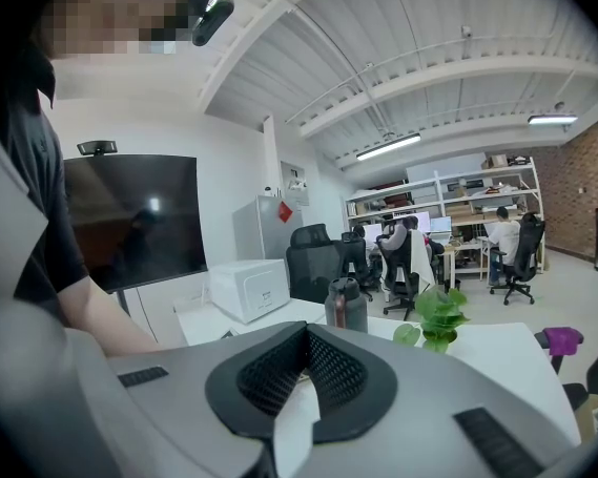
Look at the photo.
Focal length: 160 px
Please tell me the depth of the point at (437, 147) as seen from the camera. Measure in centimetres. 217
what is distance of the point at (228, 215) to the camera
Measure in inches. 63
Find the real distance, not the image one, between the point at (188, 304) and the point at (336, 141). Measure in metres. 3.15
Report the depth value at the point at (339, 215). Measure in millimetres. 3126
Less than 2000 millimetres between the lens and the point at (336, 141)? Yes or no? no
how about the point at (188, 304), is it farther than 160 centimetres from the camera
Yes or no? no
